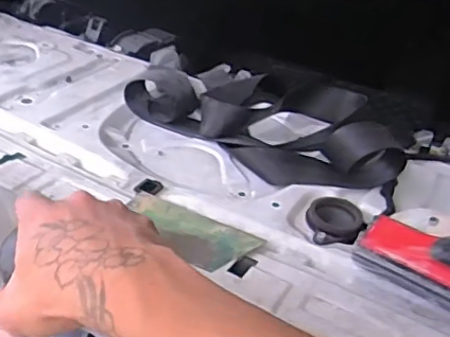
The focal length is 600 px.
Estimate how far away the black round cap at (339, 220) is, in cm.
62.1
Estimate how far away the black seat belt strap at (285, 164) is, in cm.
77.3
